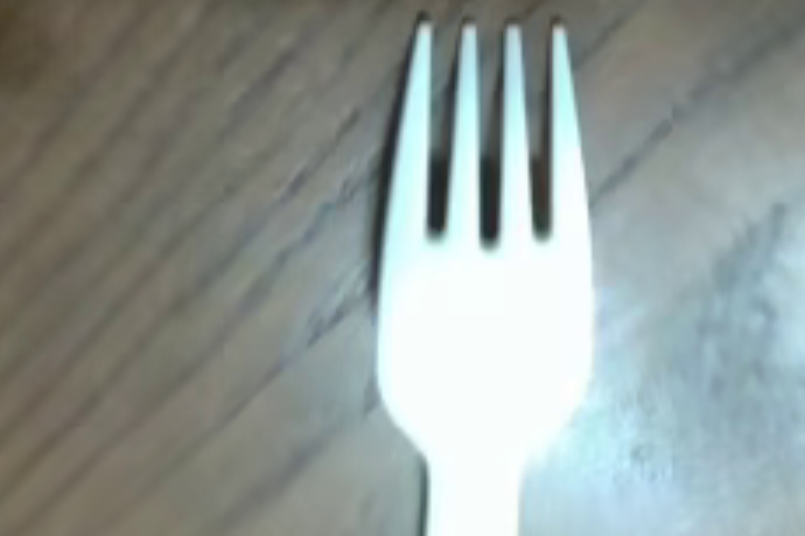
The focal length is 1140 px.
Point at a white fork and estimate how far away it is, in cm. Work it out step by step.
Pixel: (484, 299)
Edges: (386, 406), (572, 406)
Apparent span = 572 - 386 = 186 px
True span ~ 2.4 cm
Distance from the camera = focal length * true span / apparent span = 1140 * 2.4 / 186 = 14.7 cm
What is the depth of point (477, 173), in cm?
13.8
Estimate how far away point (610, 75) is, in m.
0.14
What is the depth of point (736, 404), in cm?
15.2
